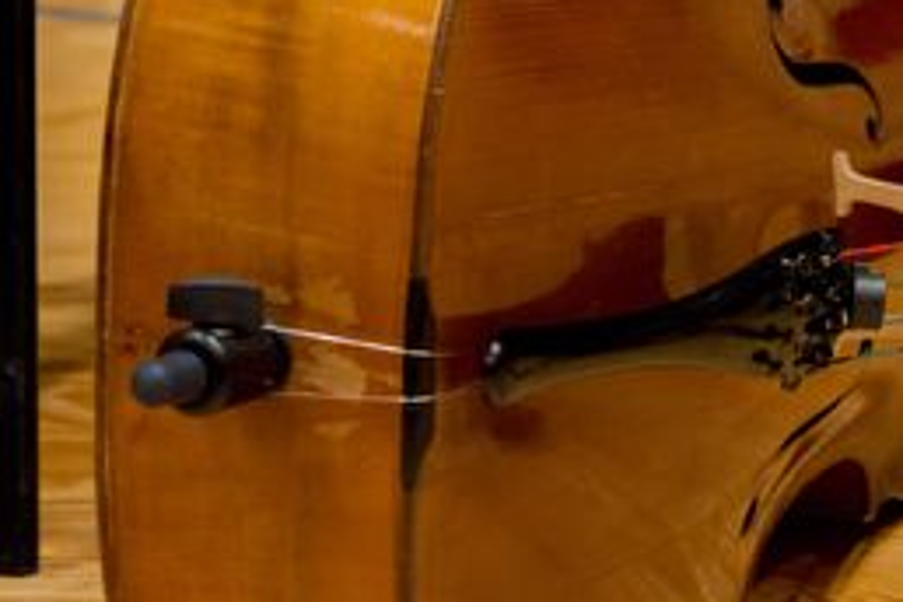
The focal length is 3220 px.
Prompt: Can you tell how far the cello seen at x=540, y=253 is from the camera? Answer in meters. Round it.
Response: 1.3

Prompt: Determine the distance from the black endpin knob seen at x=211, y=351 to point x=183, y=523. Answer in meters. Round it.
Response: 0.1

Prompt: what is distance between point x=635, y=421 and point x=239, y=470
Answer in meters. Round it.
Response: 0.2

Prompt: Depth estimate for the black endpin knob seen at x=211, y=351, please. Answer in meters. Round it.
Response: 1.2

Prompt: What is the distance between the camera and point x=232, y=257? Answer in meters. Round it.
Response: 1.3

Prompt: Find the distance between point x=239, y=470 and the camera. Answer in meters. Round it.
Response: 1.3

